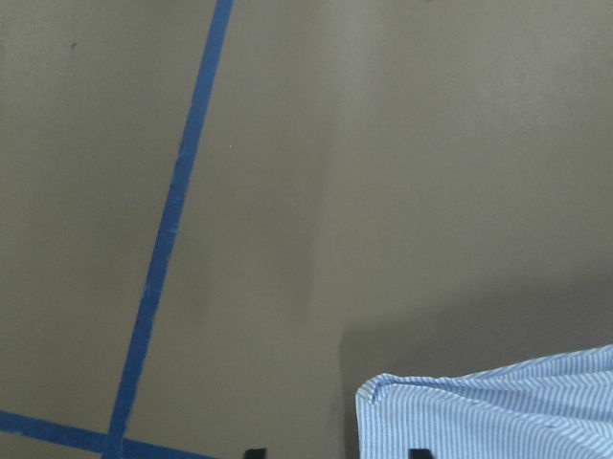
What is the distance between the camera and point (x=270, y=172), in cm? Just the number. 25
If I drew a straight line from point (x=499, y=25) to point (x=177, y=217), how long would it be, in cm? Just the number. 22
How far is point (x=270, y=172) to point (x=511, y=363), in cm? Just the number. 17
